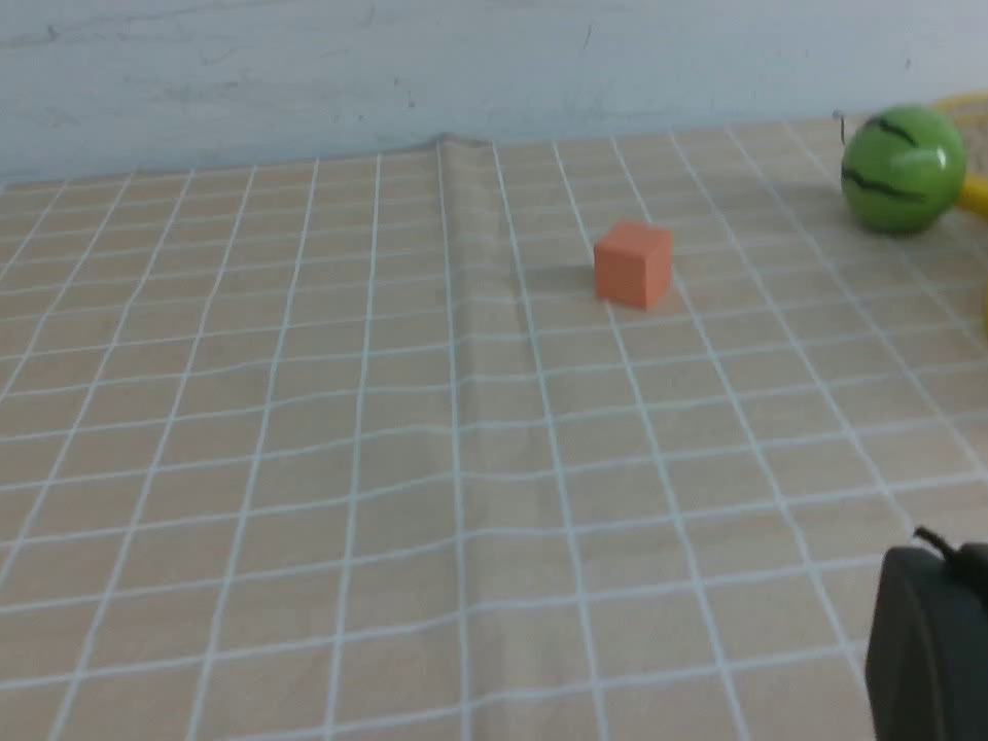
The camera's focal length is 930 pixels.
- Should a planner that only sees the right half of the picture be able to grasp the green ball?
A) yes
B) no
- A) yes
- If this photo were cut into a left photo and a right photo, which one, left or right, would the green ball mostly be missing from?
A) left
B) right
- A) left
